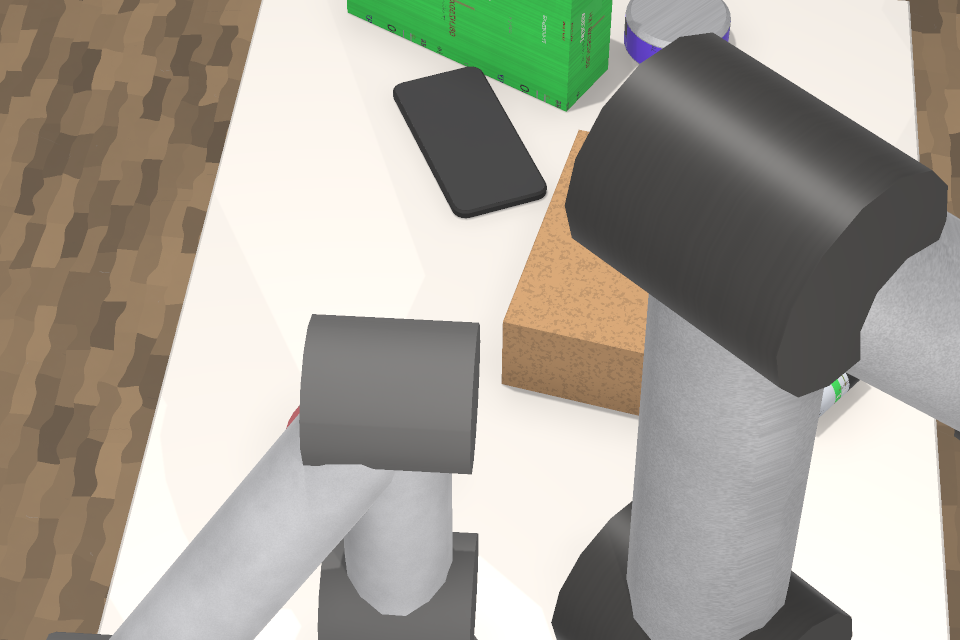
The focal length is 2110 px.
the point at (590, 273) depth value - 4.8 ft
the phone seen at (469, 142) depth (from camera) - 5.4 ft
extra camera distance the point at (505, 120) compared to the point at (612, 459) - 0.7 ft
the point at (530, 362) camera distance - 4.8 ft
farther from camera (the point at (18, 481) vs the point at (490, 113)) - the point at (18, 481)
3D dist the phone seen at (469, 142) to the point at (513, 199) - 0.2 ft
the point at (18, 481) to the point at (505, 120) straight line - 2.9 ft
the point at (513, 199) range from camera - 5.2 ft
